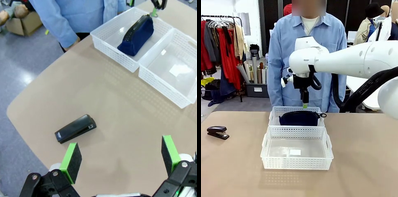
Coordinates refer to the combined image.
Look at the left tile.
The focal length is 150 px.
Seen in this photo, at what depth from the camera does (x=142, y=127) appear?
435 mm

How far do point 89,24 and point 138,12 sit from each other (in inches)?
9.38

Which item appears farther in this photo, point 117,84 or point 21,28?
point 21,28

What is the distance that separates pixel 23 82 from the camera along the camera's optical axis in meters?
1.667

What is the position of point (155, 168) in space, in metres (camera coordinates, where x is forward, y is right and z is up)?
(0.381, 0.163, -0.203)

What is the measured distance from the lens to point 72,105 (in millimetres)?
477

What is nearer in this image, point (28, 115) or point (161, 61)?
point (28, 115)

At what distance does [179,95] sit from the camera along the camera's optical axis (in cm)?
40.8

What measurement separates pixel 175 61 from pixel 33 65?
5.535ft

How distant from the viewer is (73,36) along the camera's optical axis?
66.6cm

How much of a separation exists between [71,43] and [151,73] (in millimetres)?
428

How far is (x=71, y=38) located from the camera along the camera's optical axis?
2.183 ft

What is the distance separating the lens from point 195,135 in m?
0.412

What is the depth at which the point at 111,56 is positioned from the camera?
534 mm

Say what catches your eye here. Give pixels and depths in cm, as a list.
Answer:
- stapler (76, 128): 39.4 cm

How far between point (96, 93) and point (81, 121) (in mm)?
128

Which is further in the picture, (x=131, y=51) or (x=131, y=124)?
(x=131, y=51)

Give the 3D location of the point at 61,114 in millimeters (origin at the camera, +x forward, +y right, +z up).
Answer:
(466, -117, -50)
